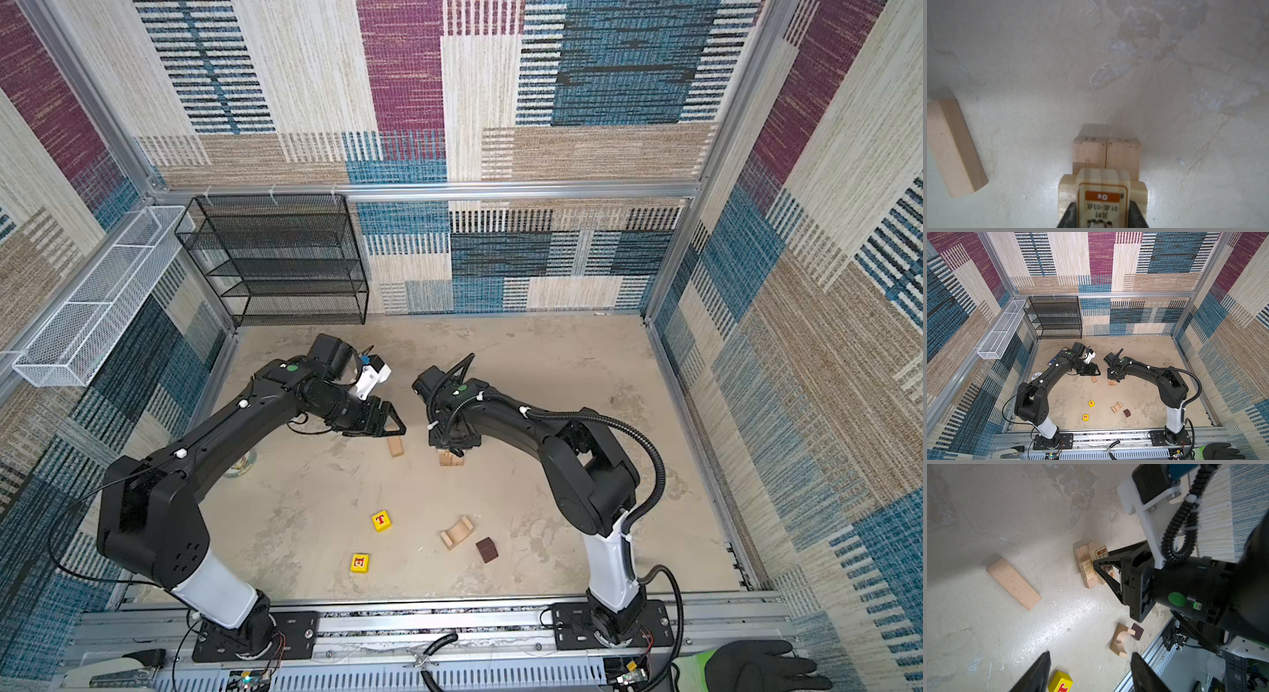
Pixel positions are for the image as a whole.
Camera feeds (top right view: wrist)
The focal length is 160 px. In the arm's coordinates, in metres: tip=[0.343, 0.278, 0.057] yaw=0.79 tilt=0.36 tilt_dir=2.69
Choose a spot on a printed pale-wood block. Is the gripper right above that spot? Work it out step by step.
Printed pale-wood block: pixel (1102, 185)
Where the gripper would land: (1100, 213)
Offset right in the picture: about 0.002 m
Offset up in the picture: about 0.019 m
Picture right, in the arm's axes = (cos(yaw), sin(yaw)) = (cos(0.79), sin(0.79)) = (0.704, 0.710)
Picture up, in the arm's axes = (-sin(yaw), cos(yaw)) = (-0.710, 0.704)
Move = offset right * picture right + offset up * picture up = 0.002 * (0.704, 0.710) + 0.019 * (-0.710, 0.704) = (-0.012, 0.015) m
Goal = tip + move = (0.343, 0.278) + (-0.012, 0.015) = (0.331, 0.293) m
Length of the move = sqrt((-0.012)^2 + 0.015^2) = 0.019 m
Lined up (within 0.02 m)? 0.019 < 0.02, so yes
